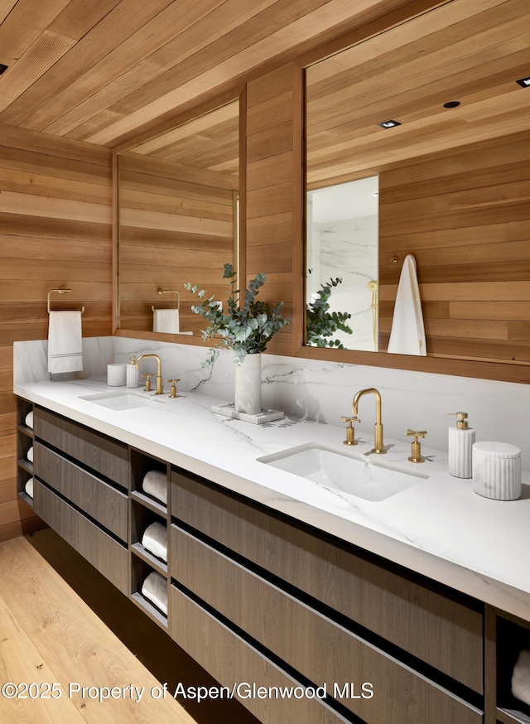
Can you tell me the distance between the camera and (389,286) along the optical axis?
5.39 feet

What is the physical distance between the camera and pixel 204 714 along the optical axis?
1.69 m

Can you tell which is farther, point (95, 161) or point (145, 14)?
point (95, 161)

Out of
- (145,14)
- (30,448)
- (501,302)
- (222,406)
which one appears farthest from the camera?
(30,448)

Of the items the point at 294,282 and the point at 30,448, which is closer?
the point at 294,282

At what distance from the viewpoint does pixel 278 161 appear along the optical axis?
199cm

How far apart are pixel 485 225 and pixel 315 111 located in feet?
2.76

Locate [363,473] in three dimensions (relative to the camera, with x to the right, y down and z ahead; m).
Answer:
(0.28, 0.32, 1.50)

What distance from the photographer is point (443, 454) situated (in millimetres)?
1521

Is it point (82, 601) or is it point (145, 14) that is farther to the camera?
point (82, 601)

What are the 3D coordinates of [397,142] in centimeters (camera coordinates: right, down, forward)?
(42, -68, 161)

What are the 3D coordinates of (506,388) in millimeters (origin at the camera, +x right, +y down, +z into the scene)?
(659, 73, 1410)

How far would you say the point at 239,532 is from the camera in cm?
135

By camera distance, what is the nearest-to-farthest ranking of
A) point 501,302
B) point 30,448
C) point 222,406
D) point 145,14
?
point 501,302, point 145,14, point 222,406, point 30,448

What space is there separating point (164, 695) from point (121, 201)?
2442 millimetres

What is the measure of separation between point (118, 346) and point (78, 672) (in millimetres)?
1726

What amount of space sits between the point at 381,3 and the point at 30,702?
8.24 feet

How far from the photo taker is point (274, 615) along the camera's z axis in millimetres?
1258

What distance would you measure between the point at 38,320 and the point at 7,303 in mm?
181

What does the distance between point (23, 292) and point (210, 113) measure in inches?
52.7

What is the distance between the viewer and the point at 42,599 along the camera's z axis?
2.30 meters

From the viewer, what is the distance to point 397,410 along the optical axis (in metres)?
1.67

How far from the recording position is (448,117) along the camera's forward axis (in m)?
1.50
